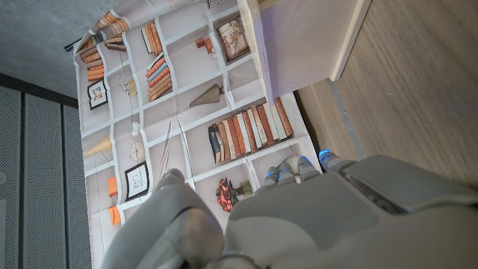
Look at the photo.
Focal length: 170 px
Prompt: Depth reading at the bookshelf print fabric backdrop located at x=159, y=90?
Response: The camera is 650 millimeters from the bookshelf print fabric backdrop located at x=159, y=90.

